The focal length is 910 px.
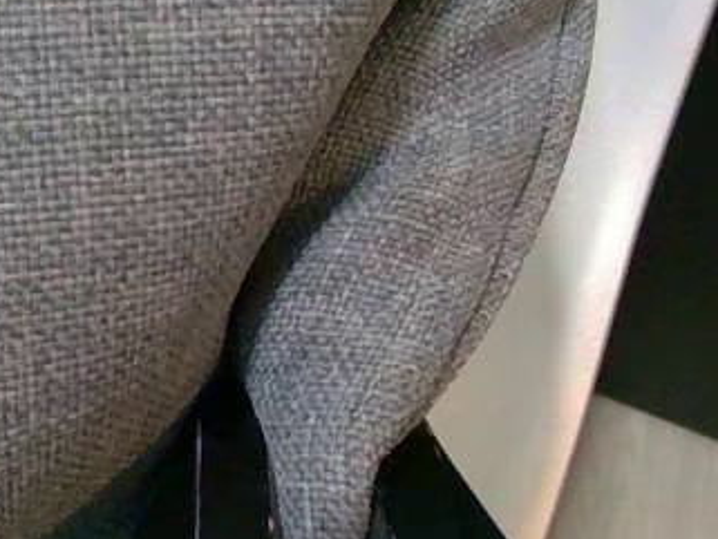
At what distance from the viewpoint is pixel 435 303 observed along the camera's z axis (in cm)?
8.4

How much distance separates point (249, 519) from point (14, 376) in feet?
0.072

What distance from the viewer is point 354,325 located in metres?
0.079

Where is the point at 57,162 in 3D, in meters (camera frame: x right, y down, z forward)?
(-0.021, -0.008, 0.062)

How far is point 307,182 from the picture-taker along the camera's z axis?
8.4 cm

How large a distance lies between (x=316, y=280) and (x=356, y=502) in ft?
0.063

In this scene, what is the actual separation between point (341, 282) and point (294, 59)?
0.021 m

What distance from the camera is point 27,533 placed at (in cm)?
7.3

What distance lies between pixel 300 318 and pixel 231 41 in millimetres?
25

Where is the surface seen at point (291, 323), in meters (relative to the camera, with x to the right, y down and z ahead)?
(-0.006, 0.005, 0.079)

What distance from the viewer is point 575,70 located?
0.100m

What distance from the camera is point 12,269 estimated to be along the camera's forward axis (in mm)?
62

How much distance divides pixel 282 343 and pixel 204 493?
0.015 meters

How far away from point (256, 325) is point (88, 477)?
0.020 meters

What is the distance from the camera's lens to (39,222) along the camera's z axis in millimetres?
62

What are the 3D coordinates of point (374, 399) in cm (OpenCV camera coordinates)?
(0.1, 1.1, 7.8)

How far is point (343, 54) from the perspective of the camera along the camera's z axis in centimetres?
7.5

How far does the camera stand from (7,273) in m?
0.062
